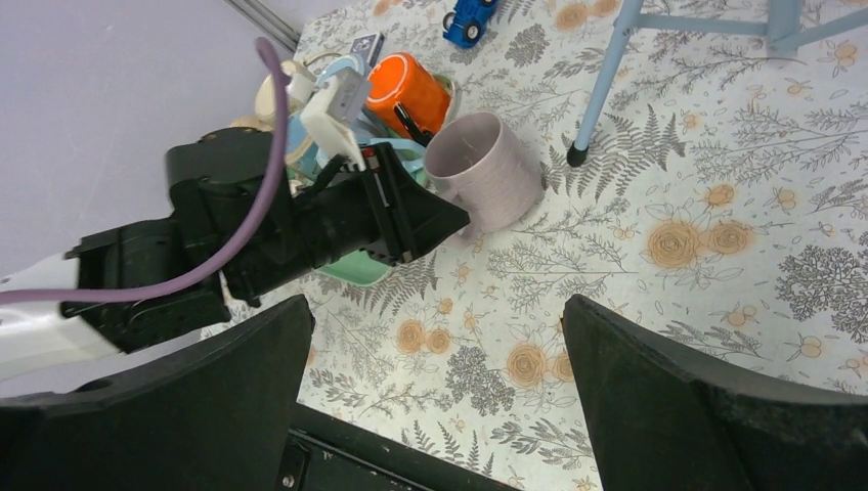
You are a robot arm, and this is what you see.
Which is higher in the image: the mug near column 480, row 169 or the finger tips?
the mug near column 480, row 169

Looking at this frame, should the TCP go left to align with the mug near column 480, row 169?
no

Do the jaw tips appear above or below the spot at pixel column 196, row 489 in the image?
above

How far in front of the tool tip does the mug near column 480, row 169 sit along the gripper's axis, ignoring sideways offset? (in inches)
9.3 in

